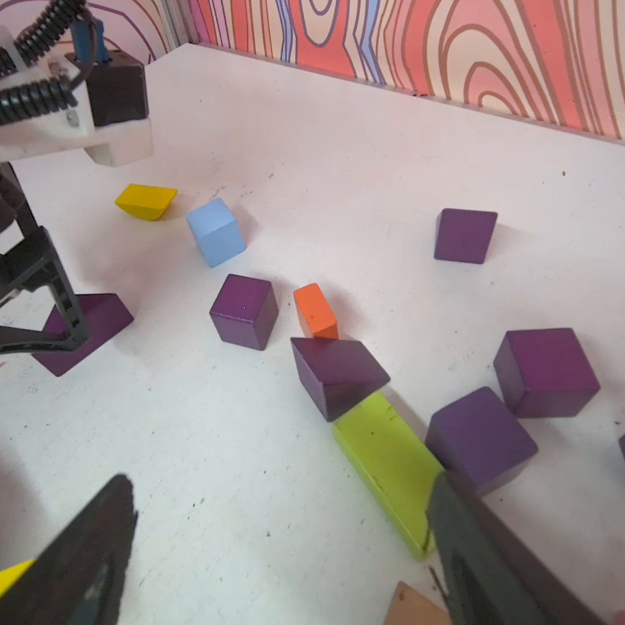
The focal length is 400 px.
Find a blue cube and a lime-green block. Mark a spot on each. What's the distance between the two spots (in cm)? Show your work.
Blue cube: pixel (211, 221), depth ≈ 28.4 cm
Lime-green block: pixel (399, 467), depth ≈ 17.7 cm
Difference in the image plane ≈ 15.5 cm
Depth difference = 28.4 - 17.7 = 10.7 cm
Distance = sqrt(difference in the image plane^2 + depth difference^2) = sqrt(15.5^2 + 10.7^2) = 18.8 cm
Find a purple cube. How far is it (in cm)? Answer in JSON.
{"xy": [481, 444], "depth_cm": 16.4}
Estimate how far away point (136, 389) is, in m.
0.244
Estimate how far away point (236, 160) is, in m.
0.382
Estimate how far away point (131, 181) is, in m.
0.392
